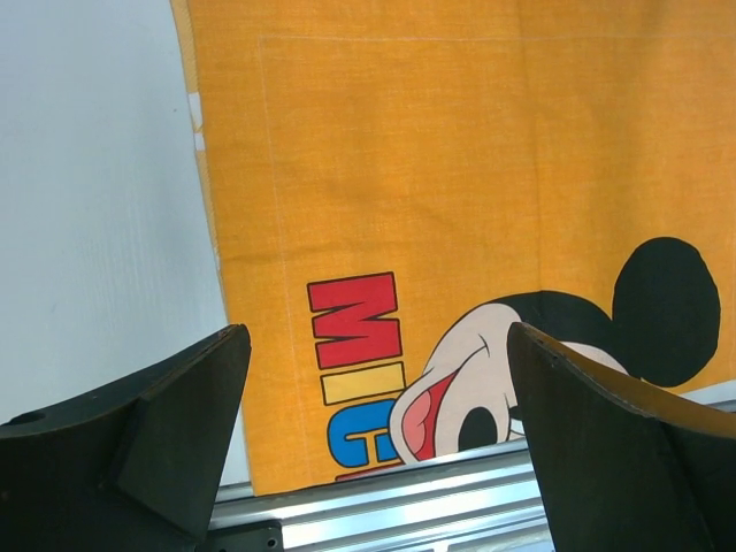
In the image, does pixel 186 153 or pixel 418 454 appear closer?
pixel 186 153

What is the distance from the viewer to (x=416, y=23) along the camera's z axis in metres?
0.361

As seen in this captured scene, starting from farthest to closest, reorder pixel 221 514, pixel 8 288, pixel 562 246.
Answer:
1. pixel 562 246
2. pixel 221 514
3. pixel 8 288

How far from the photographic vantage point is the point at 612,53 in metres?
0.406

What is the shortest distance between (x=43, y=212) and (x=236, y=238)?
0.133m

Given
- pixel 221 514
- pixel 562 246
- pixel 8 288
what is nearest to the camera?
pixel 8 288

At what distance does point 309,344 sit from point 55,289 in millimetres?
191

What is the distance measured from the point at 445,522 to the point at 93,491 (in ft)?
1.413

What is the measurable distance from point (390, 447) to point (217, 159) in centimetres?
28.5

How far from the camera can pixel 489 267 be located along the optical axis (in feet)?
1.324

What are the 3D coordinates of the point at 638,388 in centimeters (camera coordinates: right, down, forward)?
(5.3, 2.2, 9.0)

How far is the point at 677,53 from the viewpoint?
16.70 inches

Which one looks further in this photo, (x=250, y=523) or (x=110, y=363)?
(x=250, y=523)

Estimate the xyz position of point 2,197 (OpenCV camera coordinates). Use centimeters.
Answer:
(-25.8, -5.5, 30.8)

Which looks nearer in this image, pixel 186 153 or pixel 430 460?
pixel 186 153

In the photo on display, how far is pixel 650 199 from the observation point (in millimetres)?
438

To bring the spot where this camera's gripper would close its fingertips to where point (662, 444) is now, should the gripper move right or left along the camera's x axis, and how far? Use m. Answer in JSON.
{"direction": "right", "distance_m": 0.043}

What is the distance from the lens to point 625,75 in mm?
413

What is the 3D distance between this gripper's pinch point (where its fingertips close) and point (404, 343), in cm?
25.0

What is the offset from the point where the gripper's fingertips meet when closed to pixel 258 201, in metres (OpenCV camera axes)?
(-0.091, -0.077, 0.199)

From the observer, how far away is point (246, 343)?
15.3cm

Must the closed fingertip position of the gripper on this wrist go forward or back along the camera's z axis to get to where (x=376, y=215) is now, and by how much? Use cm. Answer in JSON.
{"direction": "forward", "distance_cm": 22.3}

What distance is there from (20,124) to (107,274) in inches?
4.53

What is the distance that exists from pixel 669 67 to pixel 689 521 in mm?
491

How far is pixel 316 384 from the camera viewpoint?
380mm

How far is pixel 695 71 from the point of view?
1.417 feet

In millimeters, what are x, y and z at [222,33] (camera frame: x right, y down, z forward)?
(-111, -179, 328)
